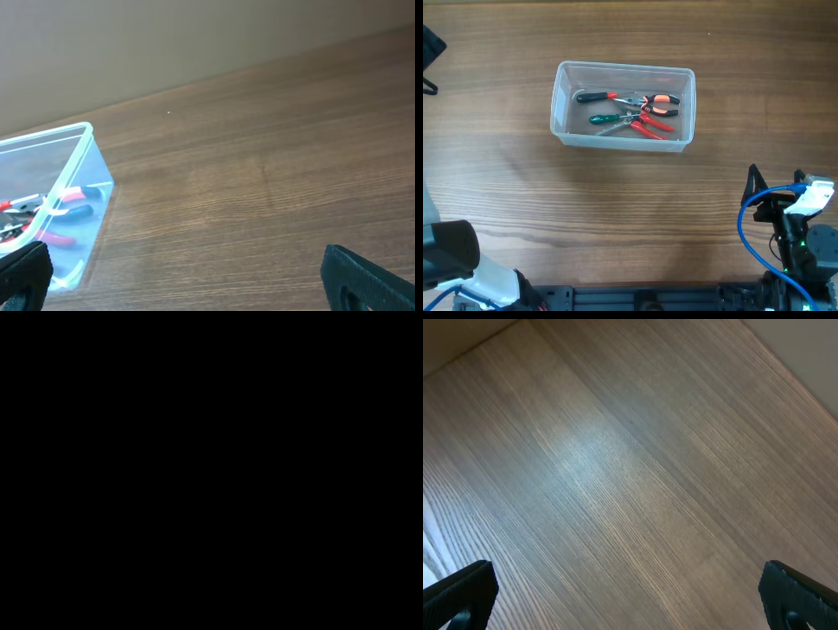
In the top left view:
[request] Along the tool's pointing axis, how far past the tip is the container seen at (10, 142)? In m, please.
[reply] 0.280 m
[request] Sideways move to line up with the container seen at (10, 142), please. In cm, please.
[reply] Left: 24.4 cm
